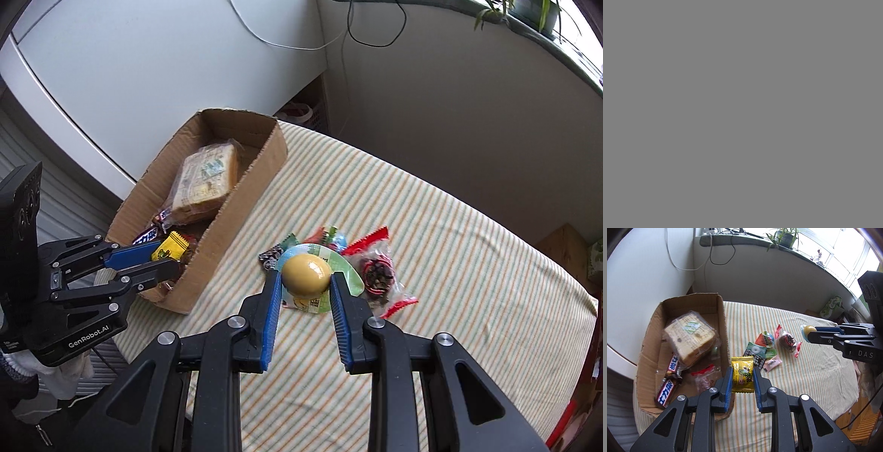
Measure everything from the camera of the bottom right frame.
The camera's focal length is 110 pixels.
Relative to the camera, is the yellow snack packet @ 742,374 nearer than the loose snacks @ 766,346? Write 1 for yes and 0 for no.
Answer:
1
Which is further off, the striped counter @ 805,382 or the spot at 685,355?
Answer:
The striped counter @ 805,382
What distance separates the spot at 660,328 from the camera?
Answer:
About 8.0 inches
